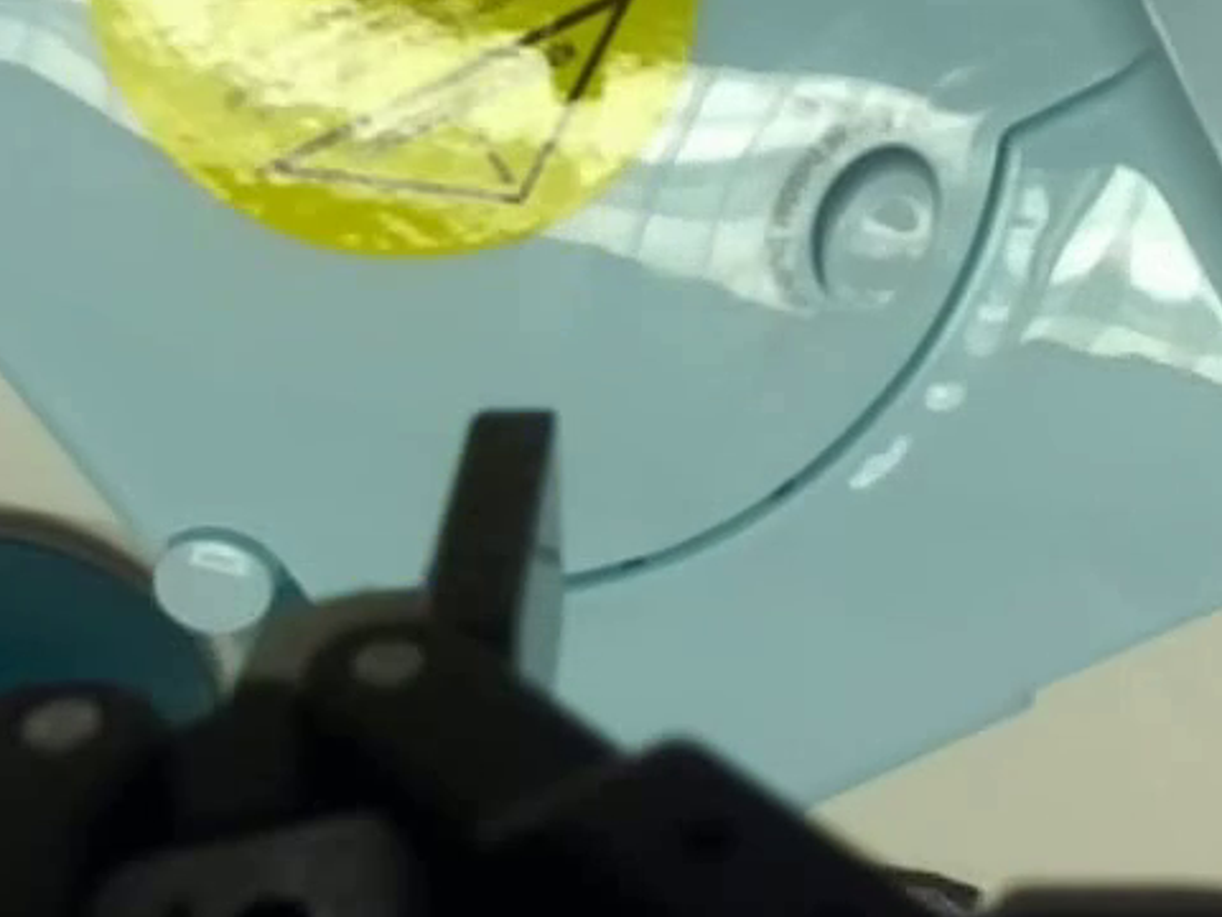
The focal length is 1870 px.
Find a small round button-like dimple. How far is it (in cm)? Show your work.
Pixel: (879, 212)
Edges: (815, 225), (940, 225)
Span in pixels = 940 - 815 = 125 px
Real span: about 1.4 cm
Depth = focal length * real span / span in pixels = 1870 * 1.4 / 125 = 20.9 cm
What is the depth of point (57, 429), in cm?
22.6
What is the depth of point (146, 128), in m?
0.21
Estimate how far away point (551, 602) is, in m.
0.14
